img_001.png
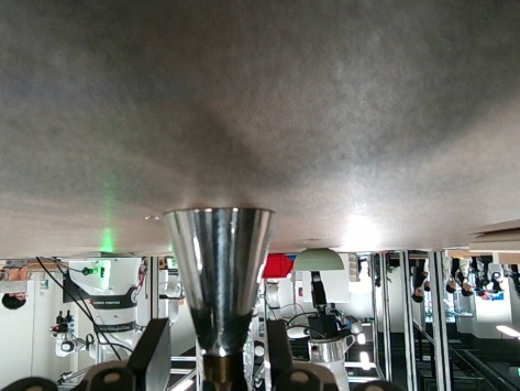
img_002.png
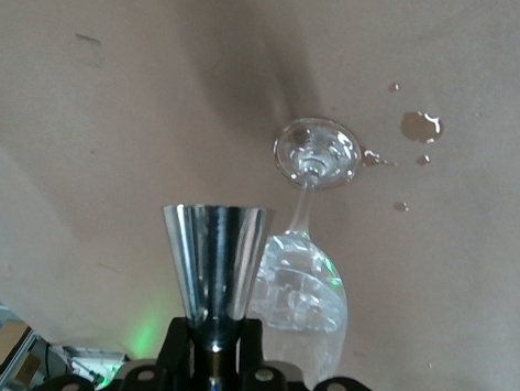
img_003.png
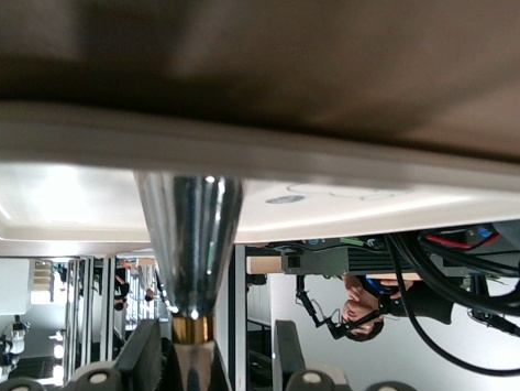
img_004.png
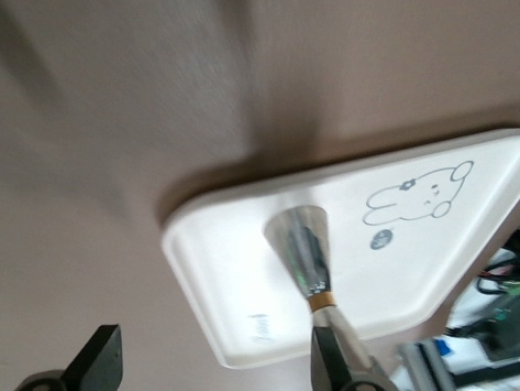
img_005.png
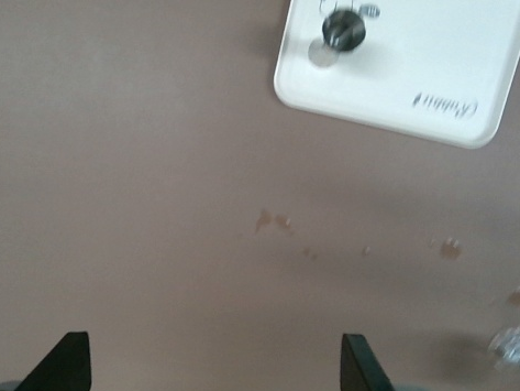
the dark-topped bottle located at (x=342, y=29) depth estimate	53.6 cm.
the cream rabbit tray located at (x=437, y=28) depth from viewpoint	56.6 cm.
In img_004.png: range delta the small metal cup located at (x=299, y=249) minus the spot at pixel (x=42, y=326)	-5.7 cm.
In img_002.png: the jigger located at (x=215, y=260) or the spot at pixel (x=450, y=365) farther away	The spot at pixel (x=450, y=365).
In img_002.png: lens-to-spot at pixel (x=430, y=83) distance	27.4 cm.
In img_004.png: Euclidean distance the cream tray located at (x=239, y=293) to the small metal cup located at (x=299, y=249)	10.0 cm.
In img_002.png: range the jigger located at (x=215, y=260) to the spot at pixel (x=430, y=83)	20.8 cm.
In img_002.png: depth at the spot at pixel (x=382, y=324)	48.8 cm.
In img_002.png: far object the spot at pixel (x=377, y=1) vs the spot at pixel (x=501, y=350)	The spot at pixel (x=501, y=350).
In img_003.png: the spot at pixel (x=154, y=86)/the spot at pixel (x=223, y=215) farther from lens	The spot at pixel (x=223, y=215).
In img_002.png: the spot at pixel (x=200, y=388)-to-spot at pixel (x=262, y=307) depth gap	10.4 cm.
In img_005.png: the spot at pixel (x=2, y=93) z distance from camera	55.6 cm.
